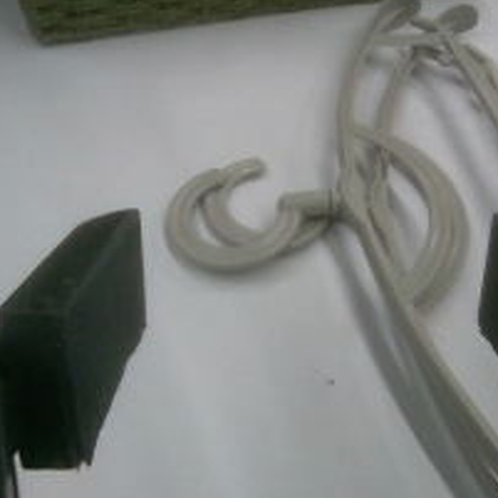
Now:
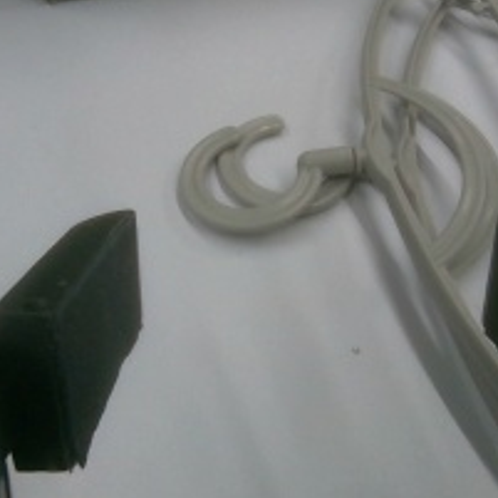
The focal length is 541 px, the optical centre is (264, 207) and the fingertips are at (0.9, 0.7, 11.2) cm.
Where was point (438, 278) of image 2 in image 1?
[406, 314]
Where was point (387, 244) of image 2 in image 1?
[360, 281]
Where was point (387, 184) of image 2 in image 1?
[360, 225]
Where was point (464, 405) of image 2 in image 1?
[431, 433]
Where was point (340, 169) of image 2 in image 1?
[317, 211]
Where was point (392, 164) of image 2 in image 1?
[365, 206]
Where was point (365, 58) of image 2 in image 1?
[341, 105]
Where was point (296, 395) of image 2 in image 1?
[275, 423]
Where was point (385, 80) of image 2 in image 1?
[359, 126]
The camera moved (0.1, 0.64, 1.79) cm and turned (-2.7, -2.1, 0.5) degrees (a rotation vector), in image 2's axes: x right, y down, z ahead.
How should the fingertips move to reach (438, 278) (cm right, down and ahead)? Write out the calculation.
Match in image 1: (406, 314)
Lens distortion: small
Without the rotation = (406, 314) rotated by (2.7, 2.1, -0.5) degrees = (427, 287)
Disparity in x = 427 − 438 = -11 px
Pixels from centre = 427 − 264 = 163 px
Depth = (focal length × move right − pixels from centre × move ahead) ÷ disparity = (541 × 0.1 − 163 × 1.79) ÷ (-11) = (54.1 − 291.77) ÷ (-11) = -237.67 ÷ (-11) = 21.6 cm
Right of the camera = (x − centre x) × depth ÷ focal length = (438 − 264) × 21.6 ÷ 541 = 6.9 cm
Down from the camera = (y − centre y) × depth ÷ focal length = (278 − 207) × 21.6 ÷ 541 = 2.8 cm
From the fingertips = (right, down, depth) − fingertips = (6.9, 2.8, 21.6) − (0.9, 0.7, 11.2) = (6.0, 2.1, 10.4) cm
Between the fingers? no
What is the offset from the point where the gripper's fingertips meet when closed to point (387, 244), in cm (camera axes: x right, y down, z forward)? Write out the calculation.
Match in image 1: (360, 281)
Lens distortion: small
Without the rotation = (360, 281) rotated by (2.7, 2.1, -0.5) degrees = (381, 255)
Disparity in y = 255 − 244 = 11 px
Pixels from centre = 255 − 207 = 48 px
Depth = (focal length × move down − pixels from centre × move ahead) ÷ disparity = (541 × 0.64 − 48 × 1.79) ÷ 11 = (346.24 − 85.92) ÷ 11 = 260.32 ÷ 11 = 23.7 cm
Right of the camera = (x − centre x) × depth ÷ focal length = (387 − 264) × 23.7 ÷ 541 = 5.4 cm
Down from the camera = (y − centre y) × depth ÷ focal length = (244 − 207) × 23.7 ÷ 541 = 1.6 cm
From the fingertips = (right, down, depth) − fingertips = (5.4, 1.6, 23.7) − (0.9, 0.7, 11.2) = (4.5, 0.9, 12.5) cm
Between the fingers? no
